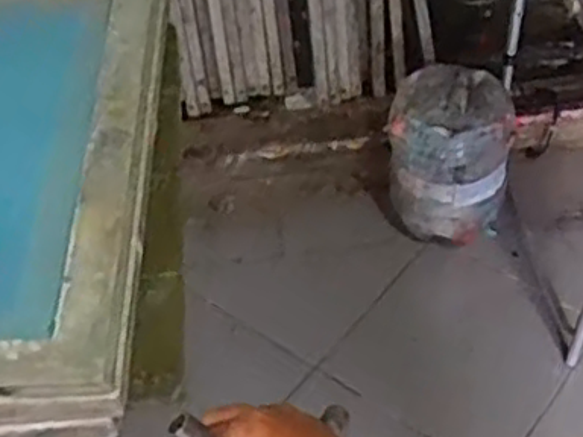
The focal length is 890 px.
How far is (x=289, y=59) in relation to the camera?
1.955 metres

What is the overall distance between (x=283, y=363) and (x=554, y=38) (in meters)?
1.012

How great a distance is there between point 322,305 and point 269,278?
12.3 centimetres

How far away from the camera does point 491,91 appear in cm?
171.2

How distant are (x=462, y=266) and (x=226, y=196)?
0.507 metres

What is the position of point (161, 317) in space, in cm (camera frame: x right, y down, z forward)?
(-8.4, 6.7, 61.4)

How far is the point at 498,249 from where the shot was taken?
1.770 metres

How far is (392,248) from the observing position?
1825 millimetres

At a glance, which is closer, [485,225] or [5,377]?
[5,377]

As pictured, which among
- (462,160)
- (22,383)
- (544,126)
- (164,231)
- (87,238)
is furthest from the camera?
(544,126)

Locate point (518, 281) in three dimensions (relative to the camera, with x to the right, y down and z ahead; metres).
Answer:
(0.455, 0.126, 1.750)

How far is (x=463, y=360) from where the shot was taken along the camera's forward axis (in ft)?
5.914

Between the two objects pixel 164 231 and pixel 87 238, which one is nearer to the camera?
pixel 87 238

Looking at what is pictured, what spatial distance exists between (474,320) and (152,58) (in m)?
1.212

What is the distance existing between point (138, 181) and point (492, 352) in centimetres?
131.1

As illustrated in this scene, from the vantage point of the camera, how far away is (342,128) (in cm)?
188.4

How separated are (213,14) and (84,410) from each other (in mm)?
1441

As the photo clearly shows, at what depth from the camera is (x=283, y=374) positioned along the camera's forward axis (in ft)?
5.161

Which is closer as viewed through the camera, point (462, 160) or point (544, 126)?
point (462, 160)

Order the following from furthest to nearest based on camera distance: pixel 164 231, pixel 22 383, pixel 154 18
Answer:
pixel 154 18 > pixel 164 231 > pixel 22 383

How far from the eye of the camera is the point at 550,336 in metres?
1.713

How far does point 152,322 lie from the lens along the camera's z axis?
0.610m

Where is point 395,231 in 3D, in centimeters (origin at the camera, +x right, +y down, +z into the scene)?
(21.4, 2.7, 182.9)
